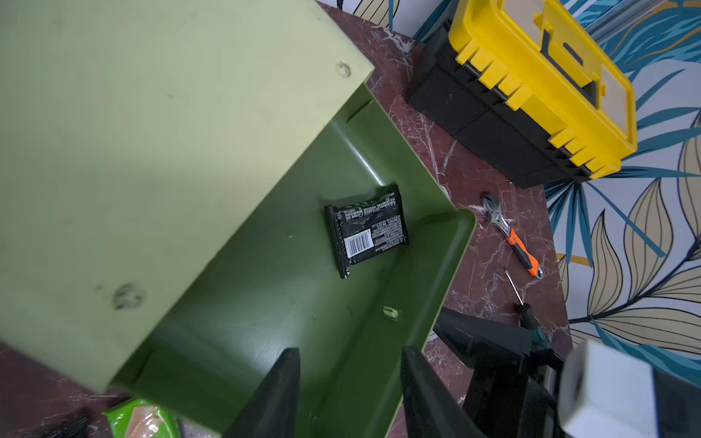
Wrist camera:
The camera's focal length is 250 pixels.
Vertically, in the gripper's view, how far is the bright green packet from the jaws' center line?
0.166 m down
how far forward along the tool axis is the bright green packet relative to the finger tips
0.062 m
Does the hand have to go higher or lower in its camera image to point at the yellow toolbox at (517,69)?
Up
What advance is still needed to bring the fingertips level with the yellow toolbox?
0.314 m
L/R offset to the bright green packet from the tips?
0.214 m to the left
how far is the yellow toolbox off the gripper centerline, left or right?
0.224 m to the right
